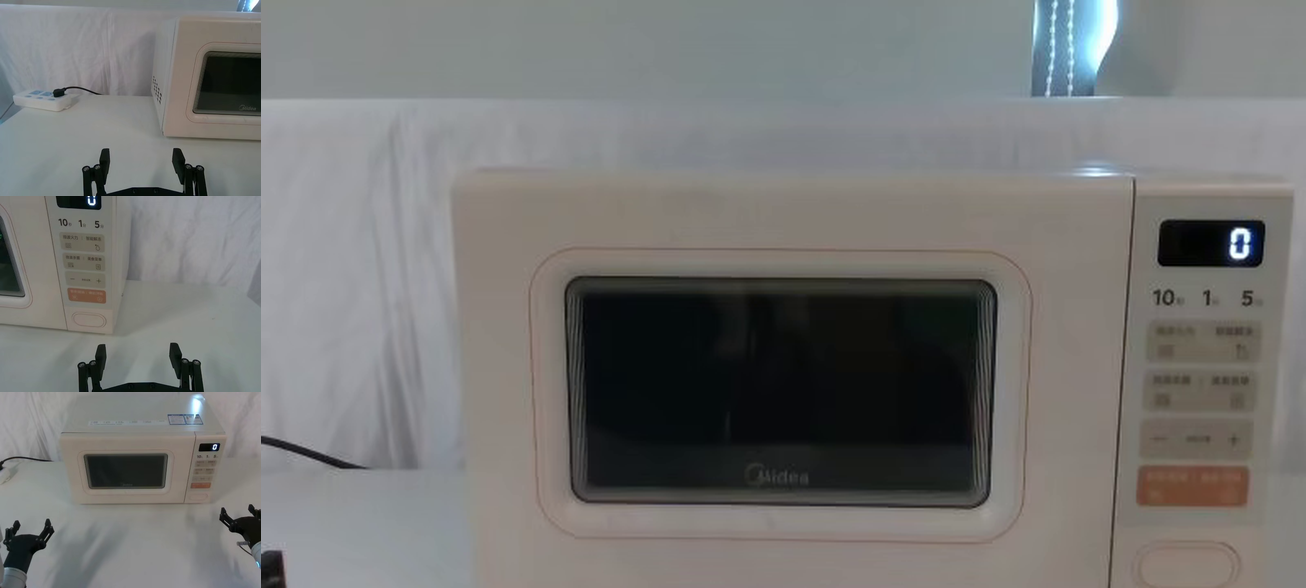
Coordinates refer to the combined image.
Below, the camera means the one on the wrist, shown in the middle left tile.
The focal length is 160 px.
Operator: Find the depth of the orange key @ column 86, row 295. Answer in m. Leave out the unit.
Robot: 0.242
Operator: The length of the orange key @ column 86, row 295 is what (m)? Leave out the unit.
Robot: 0.057
